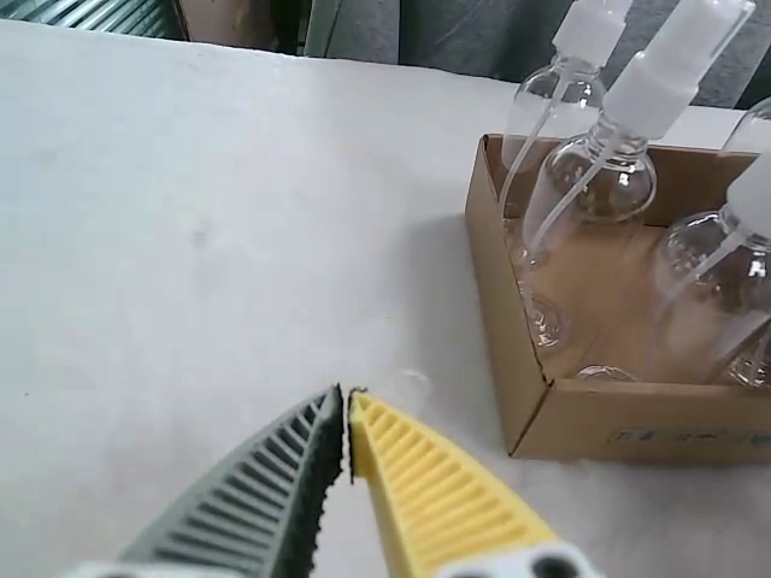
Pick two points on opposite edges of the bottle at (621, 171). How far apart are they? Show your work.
True span: about 3.8 cm
Opposite edges: (559, 144), (655, 187)
Span in pixels = sqrt((655 - 559)^2 + (187 - 144)^2) = 105 px
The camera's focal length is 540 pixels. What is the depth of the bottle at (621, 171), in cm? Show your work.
Distance = focal length * true span / span in pixels = 540 * 3.8 / 105 = 19.5 cm
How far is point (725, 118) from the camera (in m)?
0.407
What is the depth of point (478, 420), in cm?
21.9
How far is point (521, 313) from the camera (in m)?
0.196
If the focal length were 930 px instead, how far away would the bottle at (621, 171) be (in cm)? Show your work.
Distance = focal length * true span / span in pixels = 930 * 3.8 / 105 = 33.7 cm
